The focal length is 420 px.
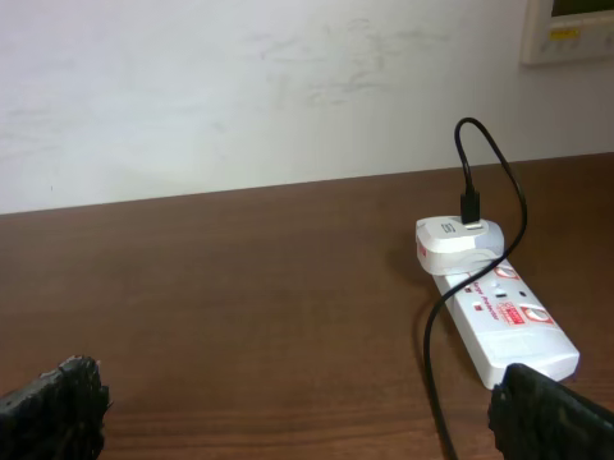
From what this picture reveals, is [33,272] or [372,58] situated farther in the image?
[372,58]

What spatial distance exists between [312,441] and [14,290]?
1.240 ft

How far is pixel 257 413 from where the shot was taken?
0.934 feet

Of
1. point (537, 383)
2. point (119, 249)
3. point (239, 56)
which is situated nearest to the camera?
point (537, 383)

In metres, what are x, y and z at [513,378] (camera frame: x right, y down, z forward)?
(0.045, 0.032, 0.089)

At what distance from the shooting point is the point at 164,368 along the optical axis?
0.328 meters

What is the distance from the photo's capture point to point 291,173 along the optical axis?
0.617m

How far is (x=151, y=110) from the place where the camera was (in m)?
0.564

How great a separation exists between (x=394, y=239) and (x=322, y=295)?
0.121 meters

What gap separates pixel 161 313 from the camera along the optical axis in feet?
1.272

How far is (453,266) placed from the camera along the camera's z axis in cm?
34.8

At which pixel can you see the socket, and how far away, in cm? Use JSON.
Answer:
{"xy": [512, 318], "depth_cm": 30.4}

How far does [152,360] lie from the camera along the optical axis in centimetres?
33.6

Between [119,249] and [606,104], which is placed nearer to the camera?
[119,249]

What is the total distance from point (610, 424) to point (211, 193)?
1.954 ft

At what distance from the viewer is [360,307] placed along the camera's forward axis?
0.371 m

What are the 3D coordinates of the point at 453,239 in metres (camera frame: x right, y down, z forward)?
(0.122, 0.008, 0.347)

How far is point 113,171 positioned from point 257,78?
25.3cm
